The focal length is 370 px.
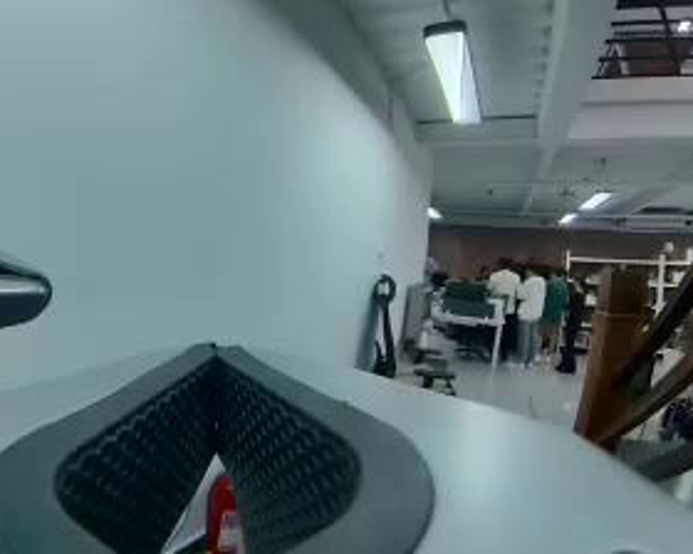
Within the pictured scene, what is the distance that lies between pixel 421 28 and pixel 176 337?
208.5cm

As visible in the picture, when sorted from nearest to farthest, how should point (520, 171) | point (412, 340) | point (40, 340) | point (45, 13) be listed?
1. point (45, 13)
2. point (40, 340)
3. point (412, 340)
4. point (520, 171)

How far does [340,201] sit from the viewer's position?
78.35 inches

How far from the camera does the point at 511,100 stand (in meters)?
2.939

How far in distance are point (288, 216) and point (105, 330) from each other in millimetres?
874

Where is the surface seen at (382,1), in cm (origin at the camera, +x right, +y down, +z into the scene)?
(28.3, -140.4, 168.0)

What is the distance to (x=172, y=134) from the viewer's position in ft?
2.816

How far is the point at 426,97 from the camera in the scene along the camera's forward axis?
2998 mm

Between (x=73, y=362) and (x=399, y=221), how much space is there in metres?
2.792

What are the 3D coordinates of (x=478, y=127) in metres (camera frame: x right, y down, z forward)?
(1.301, -1.316, 3.433)

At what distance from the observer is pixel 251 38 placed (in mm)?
1086

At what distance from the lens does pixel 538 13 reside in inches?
68.44

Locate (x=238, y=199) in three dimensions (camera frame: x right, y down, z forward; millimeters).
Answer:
(-346, -248, 1183)

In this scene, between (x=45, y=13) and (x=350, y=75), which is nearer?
(x=45, y=13)

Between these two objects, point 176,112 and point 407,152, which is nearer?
point 176,112

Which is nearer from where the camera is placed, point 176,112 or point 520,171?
point 176,112

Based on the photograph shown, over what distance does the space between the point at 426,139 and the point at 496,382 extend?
342.0 centimetres

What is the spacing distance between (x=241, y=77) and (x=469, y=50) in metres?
1.122

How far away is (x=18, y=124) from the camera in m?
0.478

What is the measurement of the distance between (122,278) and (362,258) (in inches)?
68.91

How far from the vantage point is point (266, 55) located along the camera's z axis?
46.71 inches

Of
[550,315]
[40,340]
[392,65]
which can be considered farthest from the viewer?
[550,315]

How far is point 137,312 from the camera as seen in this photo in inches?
34.41
